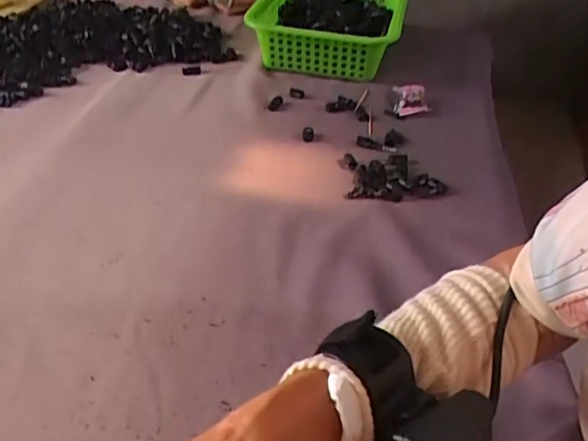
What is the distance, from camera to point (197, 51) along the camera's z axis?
868mm

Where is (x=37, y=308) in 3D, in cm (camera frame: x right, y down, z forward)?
(-21.8, 7.5, 48.1)

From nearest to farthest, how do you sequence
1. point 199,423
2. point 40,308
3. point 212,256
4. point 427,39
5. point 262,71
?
1. point 199,423
2. point 40,308
3. point 212,256
4. point 262,71
5. point 427,39

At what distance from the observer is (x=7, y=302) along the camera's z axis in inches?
19.03

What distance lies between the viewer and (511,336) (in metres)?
0.322

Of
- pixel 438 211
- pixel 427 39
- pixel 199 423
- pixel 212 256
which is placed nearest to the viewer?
pixel 199 423

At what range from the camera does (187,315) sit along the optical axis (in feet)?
1.574

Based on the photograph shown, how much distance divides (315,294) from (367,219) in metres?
0.110

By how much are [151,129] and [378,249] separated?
13.26 inches

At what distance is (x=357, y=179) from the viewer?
639 millimetres

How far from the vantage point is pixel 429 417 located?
10.15 inches

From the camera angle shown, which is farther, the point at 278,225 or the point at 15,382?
the point at 278,225

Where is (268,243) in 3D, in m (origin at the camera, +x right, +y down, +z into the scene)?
(-0.025, 0.023, 0.556)

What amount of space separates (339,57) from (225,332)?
486mm

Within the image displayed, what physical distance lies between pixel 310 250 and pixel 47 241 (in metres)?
0.249

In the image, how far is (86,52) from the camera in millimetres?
855

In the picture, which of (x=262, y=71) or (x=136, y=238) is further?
(x=262, y=71)

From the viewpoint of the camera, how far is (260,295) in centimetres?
50.2

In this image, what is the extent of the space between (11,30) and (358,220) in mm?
611

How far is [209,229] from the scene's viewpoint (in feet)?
1.856

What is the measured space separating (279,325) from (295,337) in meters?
0.017

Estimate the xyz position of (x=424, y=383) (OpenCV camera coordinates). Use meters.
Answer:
(0.067, 0.084, 0.286)

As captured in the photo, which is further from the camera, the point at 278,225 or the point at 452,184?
the point at 452,184
